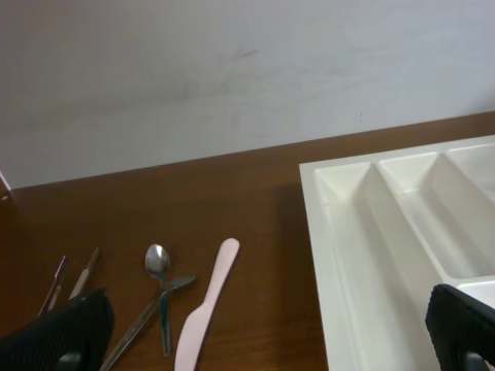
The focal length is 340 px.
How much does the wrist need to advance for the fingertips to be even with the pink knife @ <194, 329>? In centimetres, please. Something like 14.3 centimetres.
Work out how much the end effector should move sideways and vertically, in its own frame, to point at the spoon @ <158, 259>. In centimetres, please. You'd move 12.6 centimetres left and 16.2 centimetres down.
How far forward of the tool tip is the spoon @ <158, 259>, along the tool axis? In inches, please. That'd be 8.9 inches.
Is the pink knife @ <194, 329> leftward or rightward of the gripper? Left, I think.
